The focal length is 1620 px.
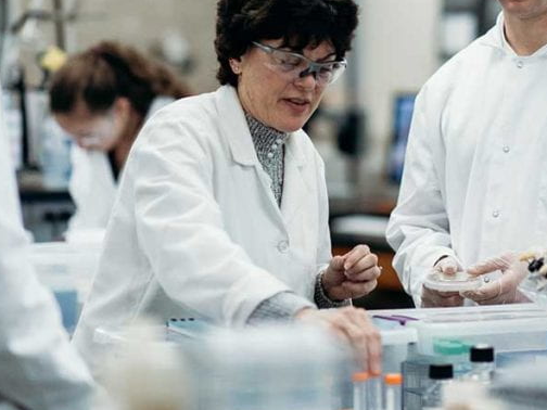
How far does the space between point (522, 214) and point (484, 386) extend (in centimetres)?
70

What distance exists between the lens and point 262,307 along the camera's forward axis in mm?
2349

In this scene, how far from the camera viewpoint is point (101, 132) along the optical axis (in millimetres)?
4443

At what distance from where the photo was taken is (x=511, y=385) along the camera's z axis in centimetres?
164

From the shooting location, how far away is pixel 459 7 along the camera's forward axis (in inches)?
267

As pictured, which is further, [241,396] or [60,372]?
[60,372]

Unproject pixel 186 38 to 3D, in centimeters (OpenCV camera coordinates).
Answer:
(-44, -85, 821)

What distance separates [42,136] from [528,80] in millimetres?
3147

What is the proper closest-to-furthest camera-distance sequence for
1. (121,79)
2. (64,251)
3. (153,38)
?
(64,251)
(121,79)
(153,38)

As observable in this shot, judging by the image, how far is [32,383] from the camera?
1.96 meters

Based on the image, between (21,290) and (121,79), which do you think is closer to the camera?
(21,290)

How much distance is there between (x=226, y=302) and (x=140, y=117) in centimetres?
213

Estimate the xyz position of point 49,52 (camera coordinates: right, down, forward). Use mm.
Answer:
(-770, -524, 5547)

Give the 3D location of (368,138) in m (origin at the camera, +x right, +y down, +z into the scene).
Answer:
(0.44, -0.31, 7.55)

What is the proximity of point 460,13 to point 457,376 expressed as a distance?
14.9 ft

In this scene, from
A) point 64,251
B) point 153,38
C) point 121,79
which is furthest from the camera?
point 153,38

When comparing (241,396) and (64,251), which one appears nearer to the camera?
(241,396)

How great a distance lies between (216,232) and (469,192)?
723mm

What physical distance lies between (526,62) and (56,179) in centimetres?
293

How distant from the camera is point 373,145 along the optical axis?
24.8ft

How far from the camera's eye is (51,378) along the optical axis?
6.44 ft

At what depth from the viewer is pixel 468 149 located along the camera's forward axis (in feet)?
9.91

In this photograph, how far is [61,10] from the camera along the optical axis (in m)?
6.57
